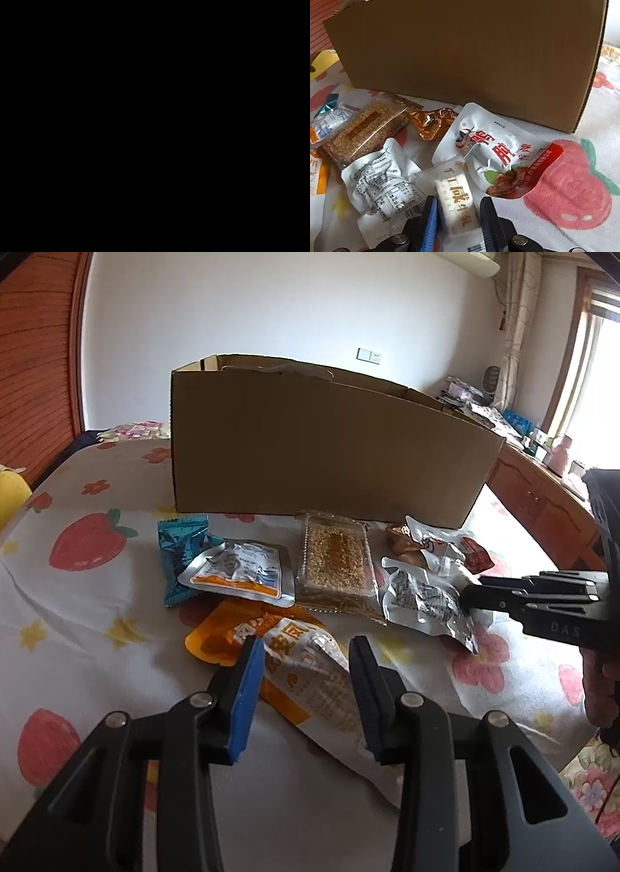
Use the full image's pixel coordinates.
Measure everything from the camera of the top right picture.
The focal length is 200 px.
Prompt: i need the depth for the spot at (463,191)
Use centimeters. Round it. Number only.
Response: 11

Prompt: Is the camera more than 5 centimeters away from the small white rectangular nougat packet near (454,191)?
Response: yes

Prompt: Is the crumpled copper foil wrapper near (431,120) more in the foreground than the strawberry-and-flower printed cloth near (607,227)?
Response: no

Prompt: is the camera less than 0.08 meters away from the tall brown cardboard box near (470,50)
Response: no

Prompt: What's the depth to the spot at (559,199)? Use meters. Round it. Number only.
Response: 0.12

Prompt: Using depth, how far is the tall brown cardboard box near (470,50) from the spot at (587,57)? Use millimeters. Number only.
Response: 86

